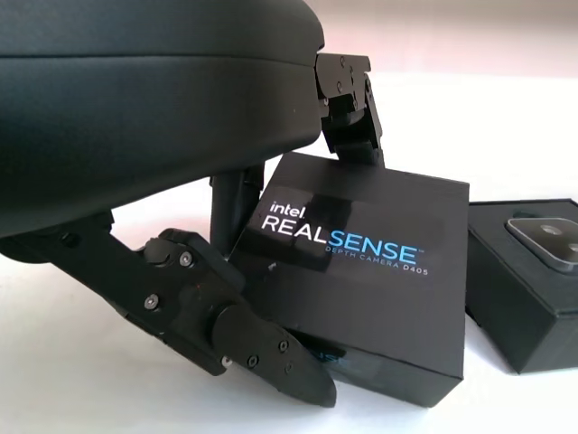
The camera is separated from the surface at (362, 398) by 15 cm.
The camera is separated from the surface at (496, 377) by 16 cm.
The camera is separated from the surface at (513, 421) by 15 cm.
